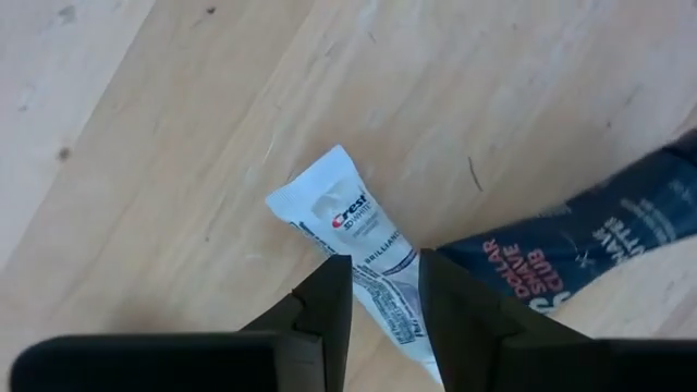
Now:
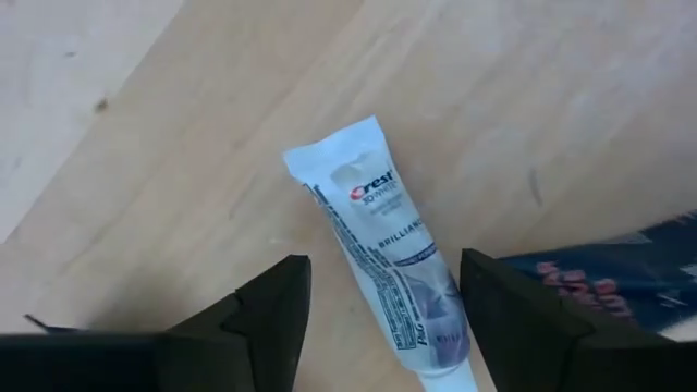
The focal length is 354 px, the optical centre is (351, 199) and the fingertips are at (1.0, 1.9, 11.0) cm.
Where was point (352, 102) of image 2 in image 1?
[301, 123]
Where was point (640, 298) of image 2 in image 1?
[564, 263]
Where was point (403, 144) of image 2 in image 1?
[355, 151]
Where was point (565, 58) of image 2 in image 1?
[484, 59]
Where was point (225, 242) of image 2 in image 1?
[205, 263]
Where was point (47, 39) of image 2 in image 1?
out of view
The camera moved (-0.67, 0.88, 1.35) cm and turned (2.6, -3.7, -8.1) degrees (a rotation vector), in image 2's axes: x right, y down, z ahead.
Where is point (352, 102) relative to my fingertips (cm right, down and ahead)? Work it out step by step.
Match in image 1: (301, 123)
Lens distortion: small
Without the rotation = (301, 123) rotated by (-2.6, 3.7, 8.1) degrees = (334, 135)
Shift in y = 135 - 102 = 33 px
Pixels from centre = 135 - 199 = -64 px
Depth = (focal length * move down - pixels from centre * move ahead) / shift = (354 * 0.88 - (-64) * 1.35) / 33 = (311.52 - (-86.4)) / 33 = 397.92 / 33 = 12.1 cm
Right of the camera = (x - centre x) * depth / focal length = (352 - 351) * 12.1 / 354 = 0.0 cm
Down from the camera = (y - centre y) * depth / focal length = (102 - 199) * 12.1 / 354 = -3.3 cm
From the fingertips = (right, down, depth) - fingertips = (0.0, -3.3, 12.1) - (1.0, 1.9, 11.0) = (-1.0, -5.2, 1.1) cm
Between the fingers? no
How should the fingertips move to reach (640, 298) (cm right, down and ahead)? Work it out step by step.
Match in image 1: (564, 263)
Lens distortion: small
Without the rotation = (564, 263) rotated by (-2.6, 3.7, 8.1) degrees = (586, 316)
Shift in x = 586 - 640 = -54 px
Pixels from centre = 586 - 351 = 235 px
Depth = (focal length * move right - pixels from centre * move ahead) / shift = (354 * (-0.67) - 235 * 1.35) / (-54) = (-237.18 - 317.25) / (-54) = -554.43 / (-54) = 10.3 cm
Right of the camera = (x - centre x) * depth / focal length = (640 - 351) * 10.3 / 354 = 8.4 cm
Down from the camera = (y - centre y) * depth / focal length = (298 - 199) * 10.3 / 354 = 2.9 cm
From the fingertips = (right, down, depth) - fingertips = (8.4, 2.9, 10.3) - (1.0, 1.9, 11.0) = (7.4, 1.0, -0.7) cm
Between the fingers? no
